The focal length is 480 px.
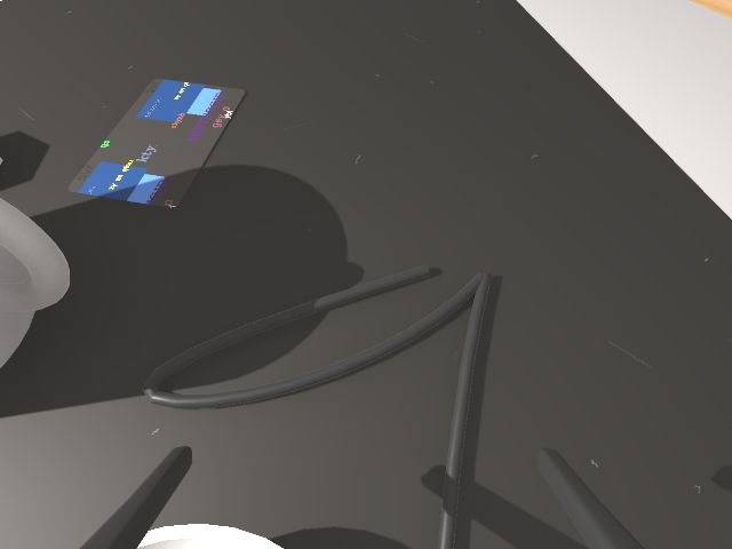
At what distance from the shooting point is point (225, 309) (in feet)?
0.597

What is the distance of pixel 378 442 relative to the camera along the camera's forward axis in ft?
0.501

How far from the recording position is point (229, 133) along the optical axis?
0.239 meters

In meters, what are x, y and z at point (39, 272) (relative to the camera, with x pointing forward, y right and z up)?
(0.140, -0.094, 0.000)

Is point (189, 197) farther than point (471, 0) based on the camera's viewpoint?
No

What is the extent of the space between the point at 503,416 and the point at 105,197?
18.9 centimetres

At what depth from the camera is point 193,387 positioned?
0.165 meters

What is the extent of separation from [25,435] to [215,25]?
247mm

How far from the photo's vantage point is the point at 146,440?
15.5 centimetres

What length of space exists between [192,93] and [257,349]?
0.158 m

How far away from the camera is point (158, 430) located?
0.157m

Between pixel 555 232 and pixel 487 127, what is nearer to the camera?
pixel 555 232

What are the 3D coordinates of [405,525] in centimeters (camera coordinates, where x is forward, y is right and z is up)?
(13.9, 1.2, -7.3)

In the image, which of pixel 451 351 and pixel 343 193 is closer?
pixel 451 351

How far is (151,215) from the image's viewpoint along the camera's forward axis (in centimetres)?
21.0

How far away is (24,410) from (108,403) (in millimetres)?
27

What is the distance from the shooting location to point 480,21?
0.291 metres
